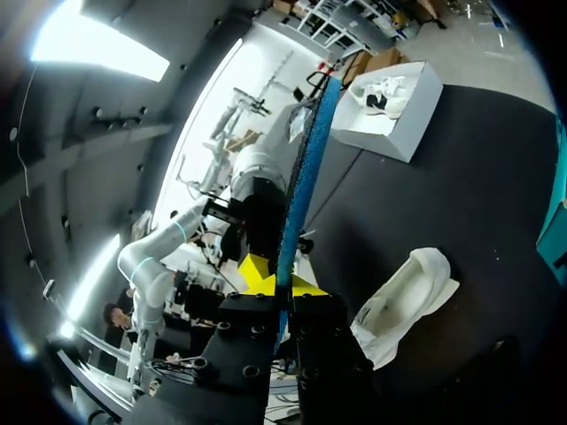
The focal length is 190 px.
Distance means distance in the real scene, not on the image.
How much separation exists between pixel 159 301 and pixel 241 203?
51.1 centimetres

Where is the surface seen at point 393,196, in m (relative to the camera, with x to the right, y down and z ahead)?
(0.256, -0.030, 0.388)

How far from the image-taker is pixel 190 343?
3.867ft

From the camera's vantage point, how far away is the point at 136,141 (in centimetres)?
274.3

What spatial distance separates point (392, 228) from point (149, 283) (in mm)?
645

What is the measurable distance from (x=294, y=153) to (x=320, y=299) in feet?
3.80

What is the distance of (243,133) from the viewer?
13.992ft

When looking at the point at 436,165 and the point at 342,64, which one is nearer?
the point at 436,165

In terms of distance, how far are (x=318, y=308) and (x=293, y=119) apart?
1547 mm

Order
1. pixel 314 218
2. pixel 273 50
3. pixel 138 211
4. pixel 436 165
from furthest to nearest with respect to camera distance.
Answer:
pixel 138 211, pixel 273 50, pixel 314 218, pixel 436 165

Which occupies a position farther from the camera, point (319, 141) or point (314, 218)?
point (314, 218)

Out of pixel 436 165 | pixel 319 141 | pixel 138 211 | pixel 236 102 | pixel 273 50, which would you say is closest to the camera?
pixel 319 141

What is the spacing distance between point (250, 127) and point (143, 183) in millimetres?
3233

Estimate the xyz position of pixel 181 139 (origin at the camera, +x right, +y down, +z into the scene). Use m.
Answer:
(-2.697, -1.801, 4.107)

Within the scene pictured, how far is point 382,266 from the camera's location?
0.34 metres

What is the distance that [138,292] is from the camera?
40.5cm

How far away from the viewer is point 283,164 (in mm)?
1273

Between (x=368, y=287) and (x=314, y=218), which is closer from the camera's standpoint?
(x=368, y=287)

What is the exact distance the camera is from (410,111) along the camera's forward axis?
318 mm

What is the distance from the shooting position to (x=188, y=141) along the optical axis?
4.20 m

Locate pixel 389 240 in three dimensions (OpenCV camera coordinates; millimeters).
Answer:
(224, 68, 356)

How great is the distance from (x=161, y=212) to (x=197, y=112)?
2.92 meters

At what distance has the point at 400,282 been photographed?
0.768 feet
